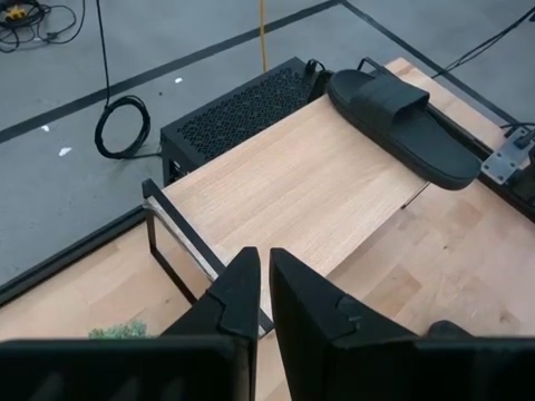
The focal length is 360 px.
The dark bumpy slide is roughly 0.10 m across.
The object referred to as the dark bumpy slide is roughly 0.23 m long.
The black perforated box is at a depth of 1.11 m.
